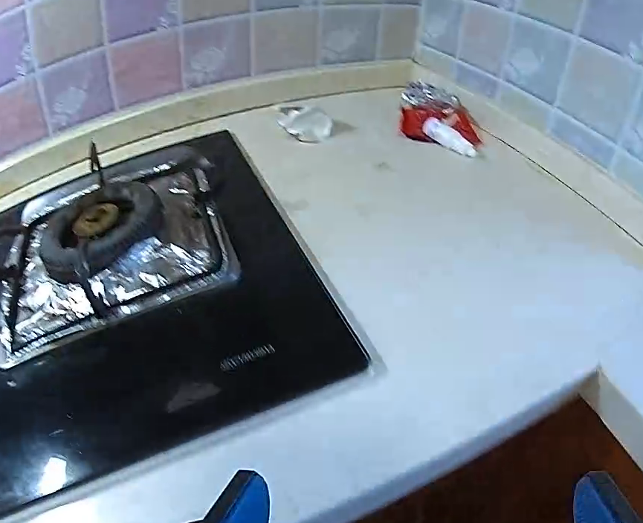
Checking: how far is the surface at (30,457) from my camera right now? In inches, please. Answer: 9.5 inches
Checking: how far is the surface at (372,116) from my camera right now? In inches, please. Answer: 23.9 inches
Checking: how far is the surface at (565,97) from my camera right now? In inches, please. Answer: 17.9 inches
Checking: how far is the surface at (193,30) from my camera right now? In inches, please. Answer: 21.5 inches
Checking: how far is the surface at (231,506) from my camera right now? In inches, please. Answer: 3.6 inches
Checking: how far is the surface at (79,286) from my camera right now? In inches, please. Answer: 13.5 inches
